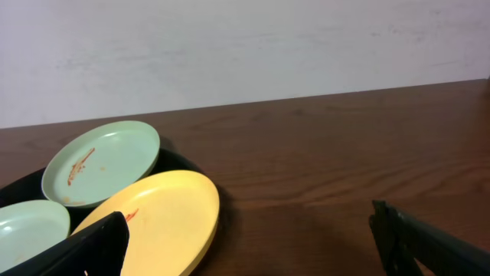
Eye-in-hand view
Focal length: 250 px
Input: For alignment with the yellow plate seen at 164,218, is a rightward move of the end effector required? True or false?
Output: false
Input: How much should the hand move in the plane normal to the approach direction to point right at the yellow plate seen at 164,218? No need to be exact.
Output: 10 cm left, then 15 cm down
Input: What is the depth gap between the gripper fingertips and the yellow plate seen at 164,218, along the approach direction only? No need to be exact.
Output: 16 cm
